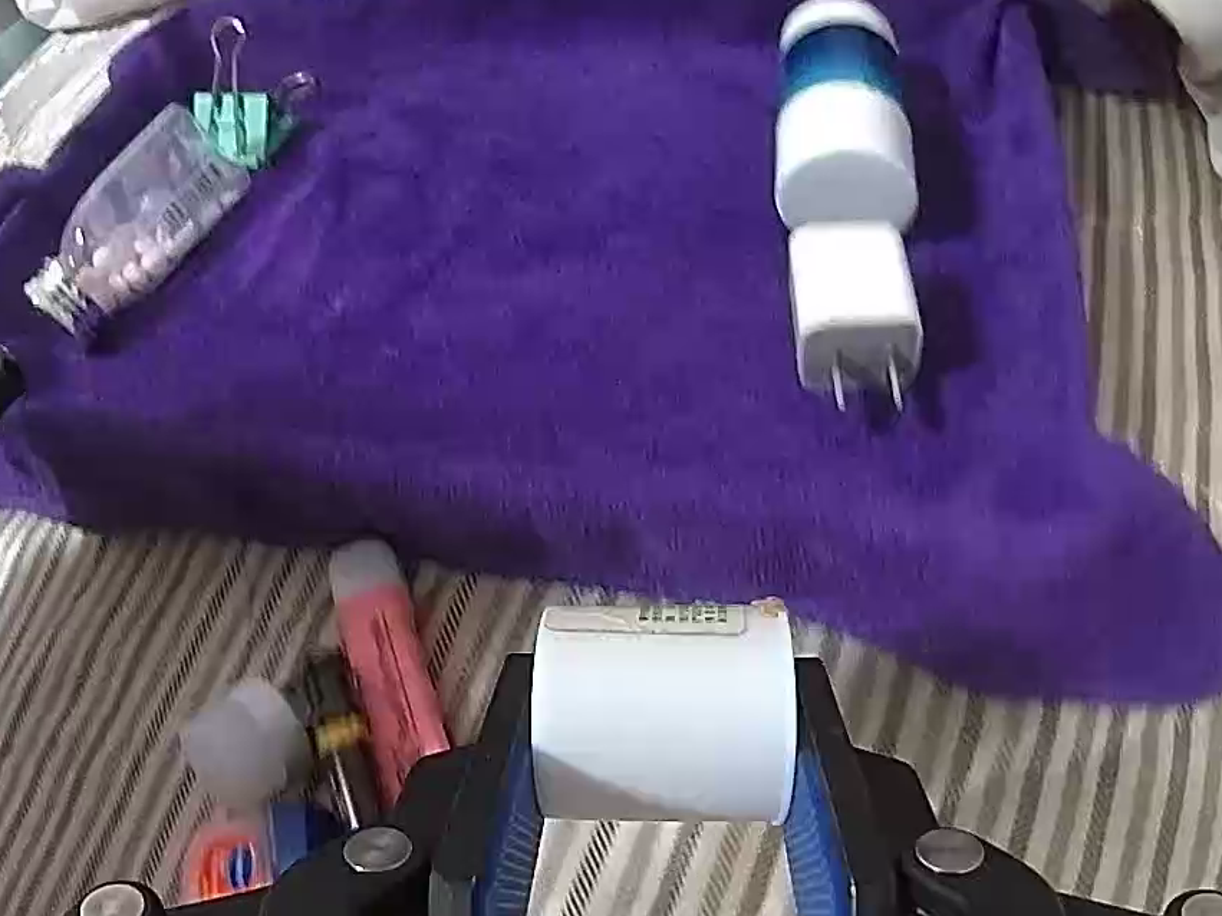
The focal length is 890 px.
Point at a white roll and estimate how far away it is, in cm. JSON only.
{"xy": [665, 708], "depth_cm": 9.9}
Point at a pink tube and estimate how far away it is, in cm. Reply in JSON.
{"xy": [362, 572], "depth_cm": 18.3}
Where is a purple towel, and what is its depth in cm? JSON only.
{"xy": [490, 326], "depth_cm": 22.4}
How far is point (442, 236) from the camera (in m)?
0.244
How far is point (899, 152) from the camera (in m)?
0.199
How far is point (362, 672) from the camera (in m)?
0.172
